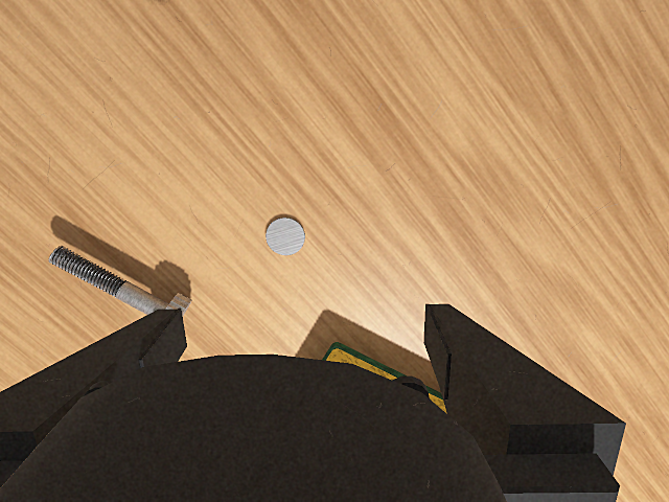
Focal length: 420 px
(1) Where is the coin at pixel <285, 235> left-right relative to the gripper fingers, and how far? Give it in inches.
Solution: The off-center distance of the coin at pixel <285, 235> from the gripper centerline is 0.7 in to the left.
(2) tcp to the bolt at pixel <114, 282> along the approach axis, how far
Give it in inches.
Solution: The fingertips would draw even with the bolt at pixel <114, 282> after a forward move of 3.6 in.
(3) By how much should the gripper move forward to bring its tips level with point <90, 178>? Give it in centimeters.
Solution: Depth-wise, along the approach, point <90, 178> lies in front of the fingers by 10.6 cm.
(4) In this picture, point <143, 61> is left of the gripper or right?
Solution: Aligning the TCP with point <143, 61> requires a shift to the left.
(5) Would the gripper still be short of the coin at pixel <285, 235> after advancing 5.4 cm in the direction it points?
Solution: yes
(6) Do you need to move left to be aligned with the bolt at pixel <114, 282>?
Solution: yes
